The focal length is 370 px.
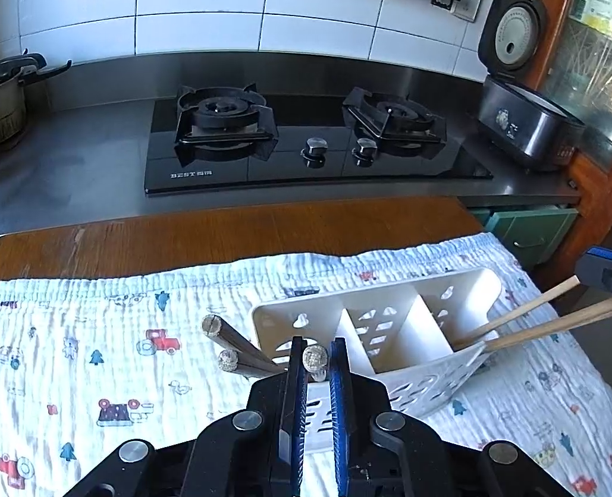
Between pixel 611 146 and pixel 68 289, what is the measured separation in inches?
51.46

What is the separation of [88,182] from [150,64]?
41.7 cm

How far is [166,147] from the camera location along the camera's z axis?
64.4 centimetres

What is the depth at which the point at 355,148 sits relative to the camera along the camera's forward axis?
0.725 meters

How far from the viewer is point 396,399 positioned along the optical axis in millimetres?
235

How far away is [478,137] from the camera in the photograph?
38.24 inches

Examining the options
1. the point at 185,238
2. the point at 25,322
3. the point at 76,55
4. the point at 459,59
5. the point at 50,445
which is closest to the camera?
the point at 50,445

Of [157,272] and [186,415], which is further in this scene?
[157,272]

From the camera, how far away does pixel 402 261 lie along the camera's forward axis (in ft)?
1.564

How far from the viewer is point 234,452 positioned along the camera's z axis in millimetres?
64

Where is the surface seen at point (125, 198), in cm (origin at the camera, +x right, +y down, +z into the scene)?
(-28.2, -7.9, 52.2)

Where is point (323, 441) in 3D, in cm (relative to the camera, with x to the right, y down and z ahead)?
(1.3, 15.4, 26.6)

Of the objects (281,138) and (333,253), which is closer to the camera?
(333,253)

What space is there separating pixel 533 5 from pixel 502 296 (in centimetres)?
93.2

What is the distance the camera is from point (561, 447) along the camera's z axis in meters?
0.282

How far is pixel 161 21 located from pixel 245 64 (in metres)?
0.255

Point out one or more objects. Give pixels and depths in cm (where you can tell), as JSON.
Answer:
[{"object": "printed cloth", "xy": [77, 378], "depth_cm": 28.9}, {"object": "white utensil caddy", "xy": [470, 283], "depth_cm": 27.6}, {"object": "round-ended chopstick", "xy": [315, 357]}, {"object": "wooden bench", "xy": [226, 235], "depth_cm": 47.4}]

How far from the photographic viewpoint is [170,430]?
0.901 ft
